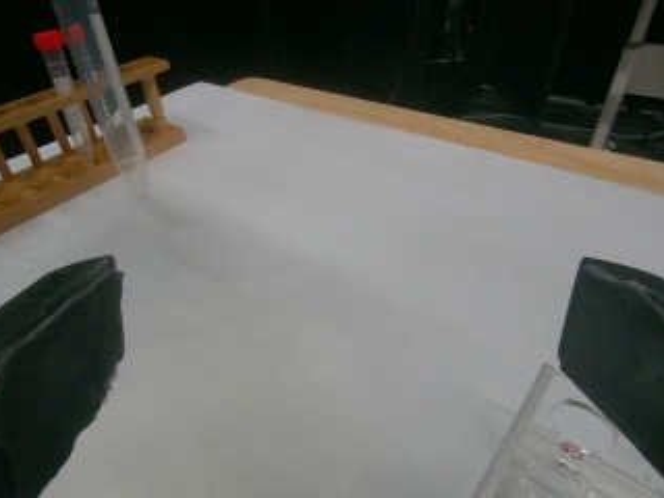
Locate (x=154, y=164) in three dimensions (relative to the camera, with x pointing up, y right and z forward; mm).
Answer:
(84, -178, 437)

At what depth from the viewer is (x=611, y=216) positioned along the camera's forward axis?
13.67 inches

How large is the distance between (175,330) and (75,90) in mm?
248

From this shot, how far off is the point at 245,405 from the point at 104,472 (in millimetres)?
72

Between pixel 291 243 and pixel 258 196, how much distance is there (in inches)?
2.96

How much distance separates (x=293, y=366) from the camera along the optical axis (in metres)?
0.248

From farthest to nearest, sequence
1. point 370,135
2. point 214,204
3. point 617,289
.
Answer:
point 370,135 > point 214,204 > point 617,289

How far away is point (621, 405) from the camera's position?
79mm

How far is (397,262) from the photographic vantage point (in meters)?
0.313

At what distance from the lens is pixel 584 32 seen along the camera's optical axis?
179.5cm

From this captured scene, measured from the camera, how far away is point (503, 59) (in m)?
1.883

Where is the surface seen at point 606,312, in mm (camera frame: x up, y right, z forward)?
(-11, 46, 80)

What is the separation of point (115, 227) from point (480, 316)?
0.928 ft

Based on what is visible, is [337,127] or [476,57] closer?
[337,127]

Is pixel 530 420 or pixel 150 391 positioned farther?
pixel 150 391

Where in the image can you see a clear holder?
(544,445)

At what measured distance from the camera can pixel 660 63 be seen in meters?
1.401

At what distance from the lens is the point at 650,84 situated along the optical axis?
1451 millimetres
